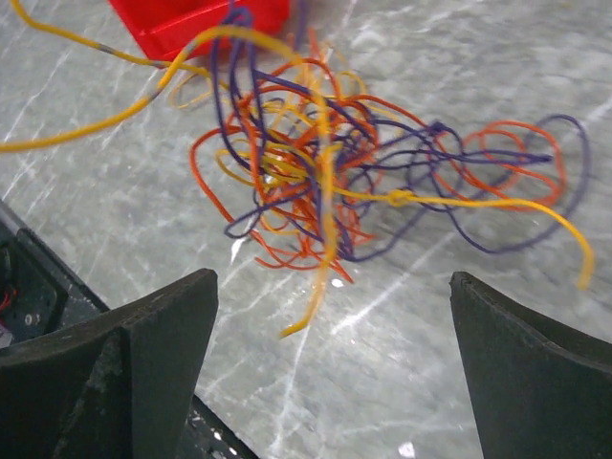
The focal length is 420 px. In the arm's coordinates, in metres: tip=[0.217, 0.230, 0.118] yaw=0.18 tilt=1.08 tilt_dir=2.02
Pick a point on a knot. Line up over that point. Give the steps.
Knot: pixel (398, 196)
Going straight down, the gripper lands at: (422, 283)
Offset right in the picture ≈ -0.011 m
Offset up in the picture ≈ 0.052 m
Picture right, in the arm's axes = (cos(yaw), sin(yaw)) = (cos(0.18), sin(0.18)) = (0.984, 0.179)
Picture up, in the arm's axes = (-sin(yaw), cos(yaw)) = (-0.179, 0.984)
Move = offset right × picture right + offset up × picture up = -0.011 × (0.984, 0.179) + 0.052 × (-0.179, 0.984) = (-0.020, 0.049) m
Target = tip + move = (0.217, 0.230) + (-0.020, 0.049) = (0.197, 0.279) m
Distance to move = √((-0.020)² + 0.049²) = 0.053 m
Lined up already (within 0.02 m)? 0.053 ≥ 0.02, so no
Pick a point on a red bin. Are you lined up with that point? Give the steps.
Red bin: pixel (163, 23)
Going straight down, the gripper lands at: (422, 283)
Offset right in the picture ≈ -0.188 m
Offset up in the picture ≈ 0.202 m
Picture right, in the arm's axes = (cos(yaw), sin(yaw)) = (cos(0.18), sin(0.18)) = (0.984, 0.179)
Picture up, in the arm's axes = (-sin(yaw), cos(yaw)) = (-0.179, 0.984)
Move = offset right × picture right + offset up × picture up = -0.188 × (0.984, 0.179) + 0.202 × (-0.179, 0.984) = (-0.221, 0.165) m
Target = tip + move = (0.217, 0.230) + (-0.221, 0.165) = (-0.004, 0.395) m
Distance to move = √((-0.221)² + 0.165²) = 0.276 m
Lined up (within 0.02 m)? 0.276 ≥ 0.02, so no
